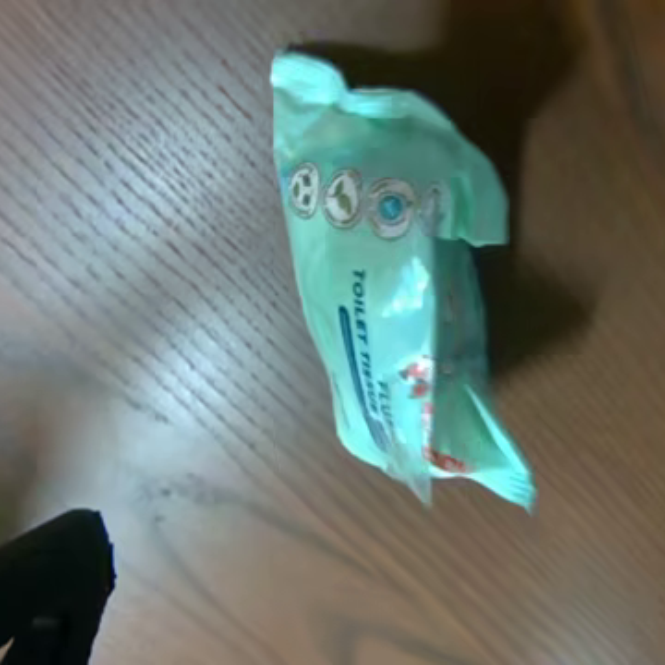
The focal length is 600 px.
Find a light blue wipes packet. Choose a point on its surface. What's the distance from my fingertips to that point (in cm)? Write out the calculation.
Where the fingertips would meet: at (389, 545), depth: about 9.5 cm
Light blue wipes packet: at (394, 196), depth: about 13.1 cm
Ahead = object depth - fingertip depth = 13.1 - 9.5 = 3.6 cm
Right of the fingertips: about 0.1 cm
Down from the fingertips: about -6.4 cm
Distance = sqrt(ahead^2 + right^2 + down^2) = sqrt(3.6^2 + 0.1^2 + (-6.4)^2) = 7.3 cm
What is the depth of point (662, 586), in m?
0.261
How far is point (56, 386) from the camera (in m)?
0.215
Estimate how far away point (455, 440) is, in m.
0.156
